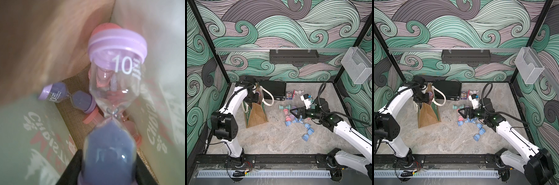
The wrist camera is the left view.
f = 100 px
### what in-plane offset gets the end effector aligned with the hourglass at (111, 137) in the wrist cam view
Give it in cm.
0.4 cm to the right; 3.2 cm up

